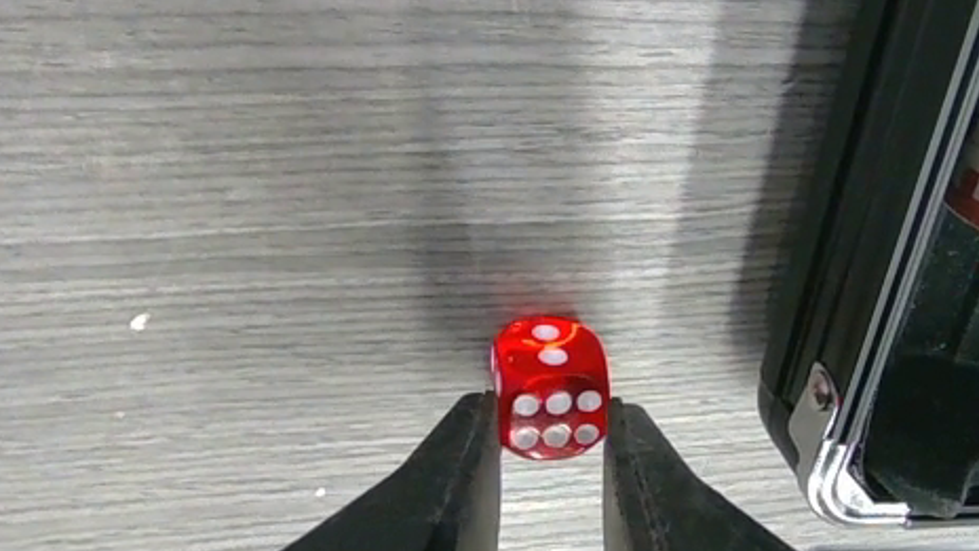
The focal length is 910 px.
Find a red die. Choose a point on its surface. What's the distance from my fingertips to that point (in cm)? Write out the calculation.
Where the fingertips would meet: at (541, 410), depth: about 14.9 cm
Red die: at (551, 370), depth: about 14.7 cm
Ahead = object depth - fingertip depth = 14.7 - 14.9 = -0.2 cm
Right of the fingertips: about 0.2 cm
Down from the fingertips: about -0.7 cm
Straight-line distance = sqrt(ahead^2 + right^2 + down^2) = sqrt((-0.2)^2 + 0.2^2 + (-0.7)^2) = 0.8 cm
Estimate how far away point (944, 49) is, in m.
0.111
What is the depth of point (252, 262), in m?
0.141
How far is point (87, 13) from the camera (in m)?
0.119
